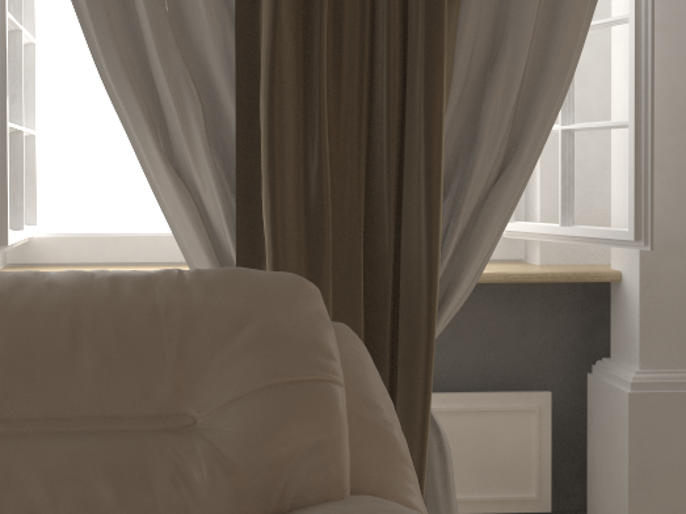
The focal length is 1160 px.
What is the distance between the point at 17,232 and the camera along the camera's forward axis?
2946 mm

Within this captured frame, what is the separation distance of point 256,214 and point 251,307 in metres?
0.64

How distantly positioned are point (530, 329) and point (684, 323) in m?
0.48

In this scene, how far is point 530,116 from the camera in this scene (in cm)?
278

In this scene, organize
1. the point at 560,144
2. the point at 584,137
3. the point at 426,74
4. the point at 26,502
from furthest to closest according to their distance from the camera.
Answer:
the point at 584,137
the point at 560,144
the point at 426,74
the point at 26,502

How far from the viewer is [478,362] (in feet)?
11.6

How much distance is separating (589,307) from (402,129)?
3.79 feet

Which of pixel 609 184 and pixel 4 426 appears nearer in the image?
pixel 4 426

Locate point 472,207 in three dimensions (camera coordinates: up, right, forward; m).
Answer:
(0.12, 0.30, 2.77)

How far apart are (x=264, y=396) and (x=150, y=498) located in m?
0.24

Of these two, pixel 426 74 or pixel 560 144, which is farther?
pixel 560 144

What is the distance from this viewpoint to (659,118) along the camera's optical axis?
319 centimetres

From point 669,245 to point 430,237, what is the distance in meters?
0.90

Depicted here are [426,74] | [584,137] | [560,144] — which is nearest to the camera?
[426,74]

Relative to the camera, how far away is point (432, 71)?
8.58 ft

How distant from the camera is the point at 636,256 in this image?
10.6 ft

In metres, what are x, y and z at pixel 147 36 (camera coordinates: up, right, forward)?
(0.50, -0.44, 2.61)

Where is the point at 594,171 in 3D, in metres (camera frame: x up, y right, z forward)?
(0.26, 0.75, 3.55)

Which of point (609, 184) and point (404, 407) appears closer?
point (404, 407)

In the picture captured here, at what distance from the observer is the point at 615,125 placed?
10.0 feet

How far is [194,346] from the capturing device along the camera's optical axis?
6.42 feet

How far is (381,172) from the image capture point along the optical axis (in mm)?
2672

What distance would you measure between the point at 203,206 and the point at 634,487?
55.1 inches
